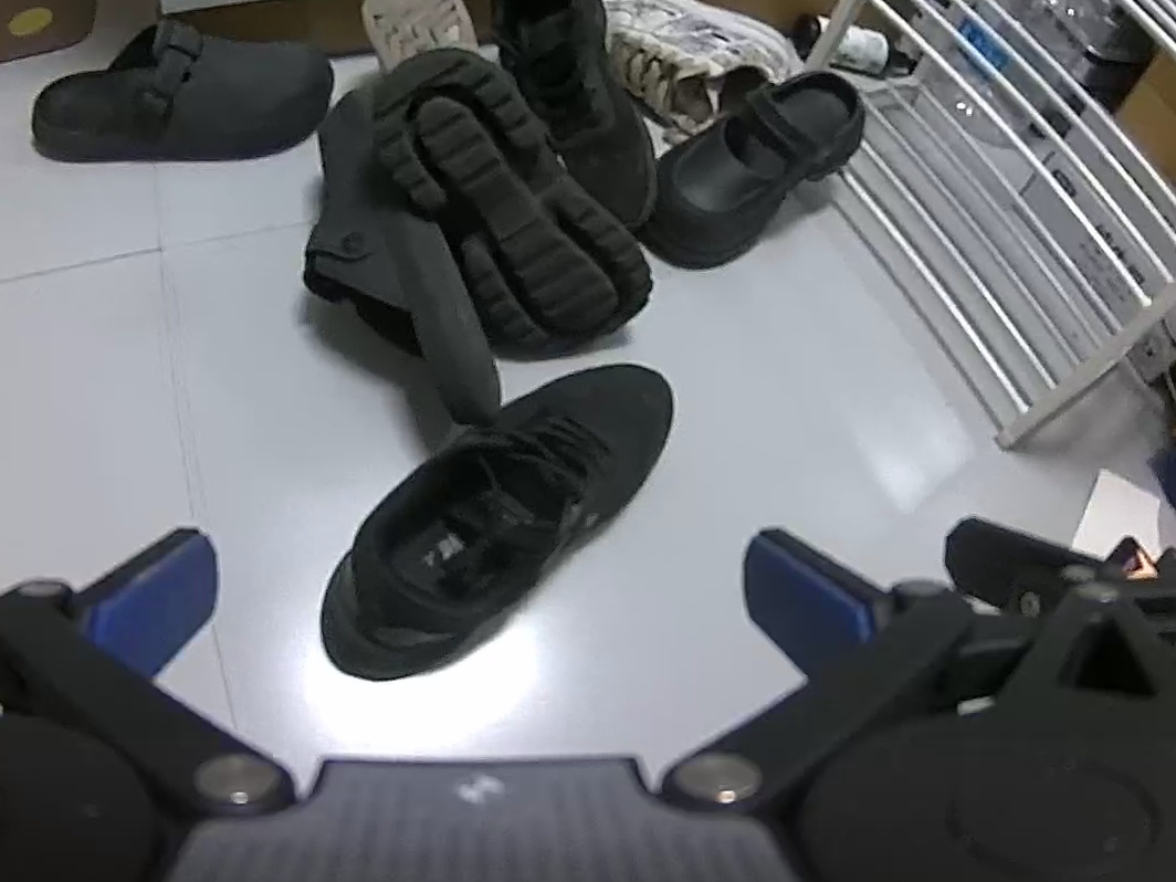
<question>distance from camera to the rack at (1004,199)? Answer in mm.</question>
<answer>857 millimeters.</answer>
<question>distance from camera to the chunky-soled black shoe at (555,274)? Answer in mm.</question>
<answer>574 millimeters.</answer>
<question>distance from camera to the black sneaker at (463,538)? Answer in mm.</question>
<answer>497 millimeters.</answer>
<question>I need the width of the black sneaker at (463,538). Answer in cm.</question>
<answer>9.2 centimeters.</answer>
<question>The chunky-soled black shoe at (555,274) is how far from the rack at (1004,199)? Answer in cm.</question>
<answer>67.4 centimeters.</answer>
